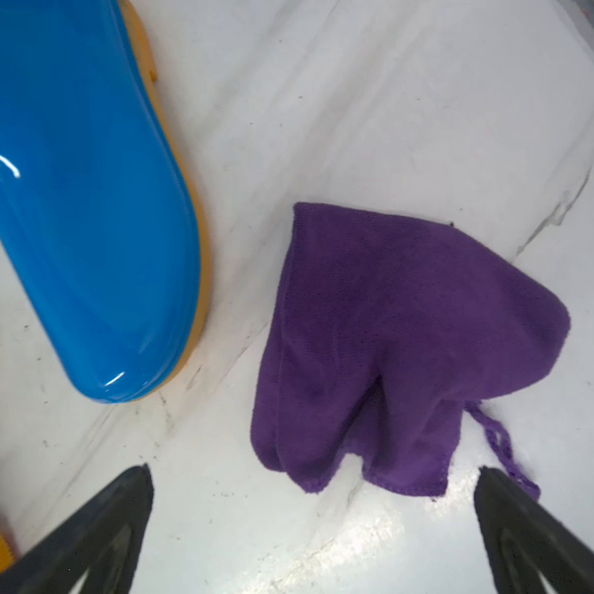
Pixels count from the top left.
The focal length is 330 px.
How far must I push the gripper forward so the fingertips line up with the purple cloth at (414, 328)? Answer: That'd be 6.2 centimetres.
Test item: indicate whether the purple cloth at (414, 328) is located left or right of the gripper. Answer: From what I can see, right.
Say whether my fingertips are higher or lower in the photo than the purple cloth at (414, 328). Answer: In the photo, the fingertips appear lower than the purple cloth at (414, 328).
